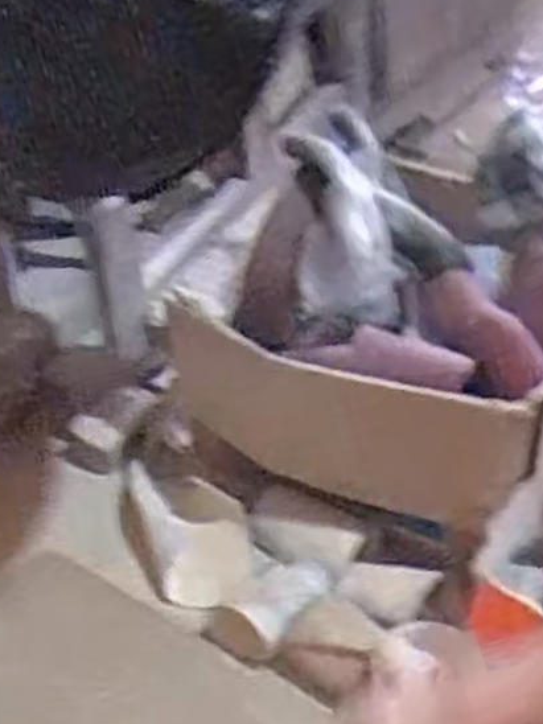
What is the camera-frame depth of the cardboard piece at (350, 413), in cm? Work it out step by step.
Opposite edges: (169, 353), (528, 467)
True size across the view ≈ 24.4 cm
Apparent size = √((528 − 169)² + (467 − 353)²) = 377 px
Focal length ≈ 990 px
Depth = focal length × true size ÷ apparent size = 990 × 24.4 ÷ 377 = 64.1 cm
